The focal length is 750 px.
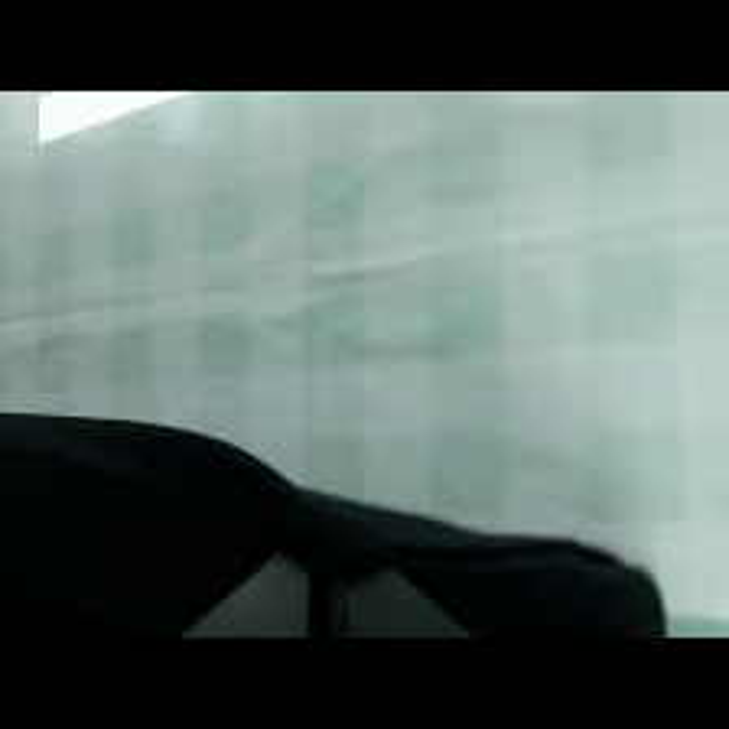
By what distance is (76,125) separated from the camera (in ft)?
1.77

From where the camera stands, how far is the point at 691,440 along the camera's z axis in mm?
326

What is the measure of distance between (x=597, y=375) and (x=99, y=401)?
331mm

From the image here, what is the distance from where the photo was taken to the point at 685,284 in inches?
12.91

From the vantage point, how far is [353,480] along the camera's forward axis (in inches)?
16.24

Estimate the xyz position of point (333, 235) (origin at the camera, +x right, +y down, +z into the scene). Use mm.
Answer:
(10, -96, 422)

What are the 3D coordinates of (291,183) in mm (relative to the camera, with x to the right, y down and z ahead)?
(-15, -130, 438)

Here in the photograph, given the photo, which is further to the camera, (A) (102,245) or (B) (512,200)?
(A) (102,245)

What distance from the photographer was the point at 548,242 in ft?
1.18

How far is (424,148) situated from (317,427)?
163 millimetres

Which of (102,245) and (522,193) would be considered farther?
(102,245)

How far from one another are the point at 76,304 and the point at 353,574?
1.407 ft

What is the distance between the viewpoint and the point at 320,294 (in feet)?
1.40

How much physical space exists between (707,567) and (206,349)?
299 mm

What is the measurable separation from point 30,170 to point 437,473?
0.39m

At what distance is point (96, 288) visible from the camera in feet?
1.72

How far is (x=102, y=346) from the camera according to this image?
0.52 m

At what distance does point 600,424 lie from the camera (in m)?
0.34

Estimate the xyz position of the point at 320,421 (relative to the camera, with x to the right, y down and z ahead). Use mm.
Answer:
(2, 9, 426)

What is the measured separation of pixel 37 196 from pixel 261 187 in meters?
0.21
